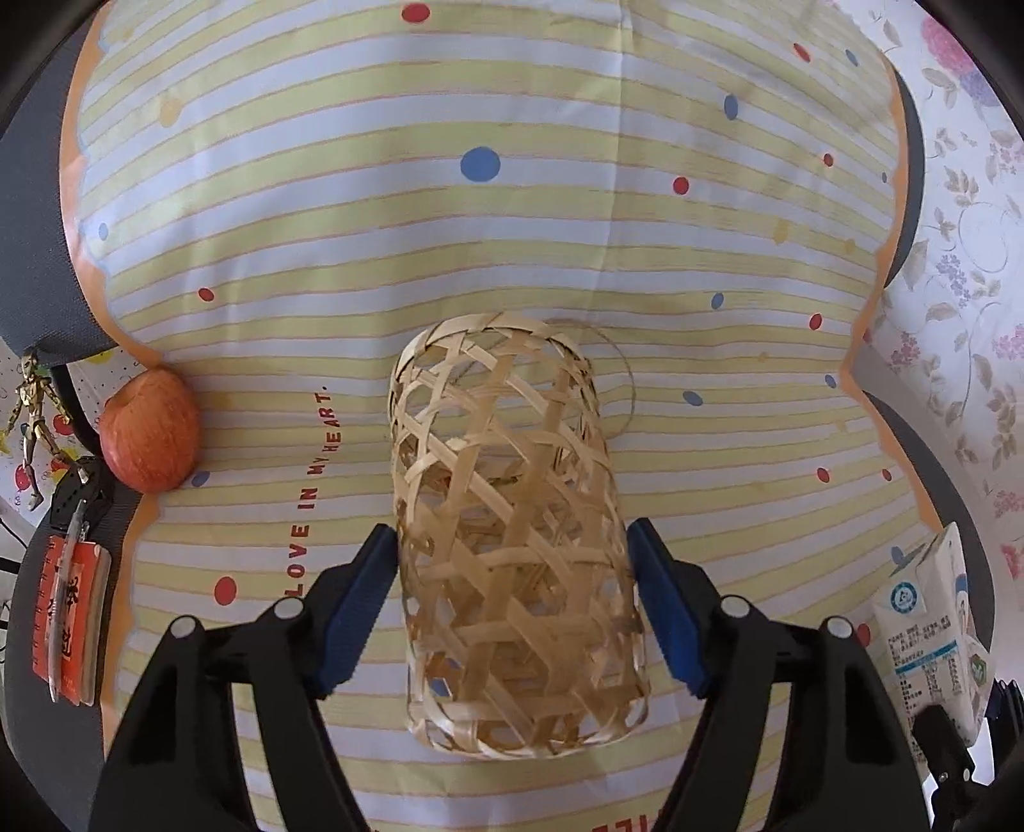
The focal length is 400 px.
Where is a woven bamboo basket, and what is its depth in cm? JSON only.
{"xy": [524, 628], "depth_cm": 7.8}
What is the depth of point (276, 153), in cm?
10.2
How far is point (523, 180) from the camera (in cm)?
13.4
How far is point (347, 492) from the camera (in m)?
0.182
